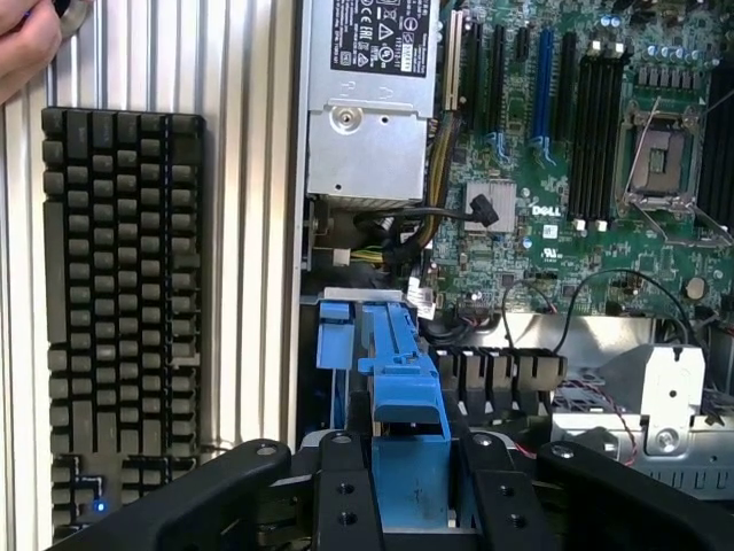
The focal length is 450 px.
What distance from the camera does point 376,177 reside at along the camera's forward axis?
9.52 inches

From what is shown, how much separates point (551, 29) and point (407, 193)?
0.862ft

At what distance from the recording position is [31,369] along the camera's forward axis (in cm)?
39.8

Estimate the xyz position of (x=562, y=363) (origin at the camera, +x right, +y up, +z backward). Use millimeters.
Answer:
(148, -63, -340)

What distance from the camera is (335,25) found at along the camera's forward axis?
0.757 feet

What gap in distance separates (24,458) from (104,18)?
39.4 cm

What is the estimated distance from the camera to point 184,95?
386 millimetres

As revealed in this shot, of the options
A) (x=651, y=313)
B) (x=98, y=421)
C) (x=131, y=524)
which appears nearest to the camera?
(x=131, y=524)

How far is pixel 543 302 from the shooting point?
413mm

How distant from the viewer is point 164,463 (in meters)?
0.387

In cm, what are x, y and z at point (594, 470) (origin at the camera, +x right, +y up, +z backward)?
(4.8, -4.0, -9.5)

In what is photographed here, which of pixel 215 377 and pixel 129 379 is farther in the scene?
pixel 215 377

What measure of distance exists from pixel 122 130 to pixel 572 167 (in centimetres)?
38.0

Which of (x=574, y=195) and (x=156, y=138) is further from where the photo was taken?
(x=574, y=195)

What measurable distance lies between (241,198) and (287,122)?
0.254ft

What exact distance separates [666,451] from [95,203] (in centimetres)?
49.4

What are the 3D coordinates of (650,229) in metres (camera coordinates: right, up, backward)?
(0.264, 0.048, -0.416)

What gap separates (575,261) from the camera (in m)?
0.413

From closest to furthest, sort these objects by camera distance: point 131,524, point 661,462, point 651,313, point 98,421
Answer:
point 131,524 → point 661,462 → point 98,421 → point 651,313

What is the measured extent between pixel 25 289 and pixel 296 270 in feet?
0.997

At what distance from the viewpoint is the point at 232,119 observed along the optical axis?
1.282 ft

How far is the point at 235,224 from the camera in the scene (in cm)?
39.8

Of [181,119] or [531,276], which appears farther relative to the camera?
[531,276]
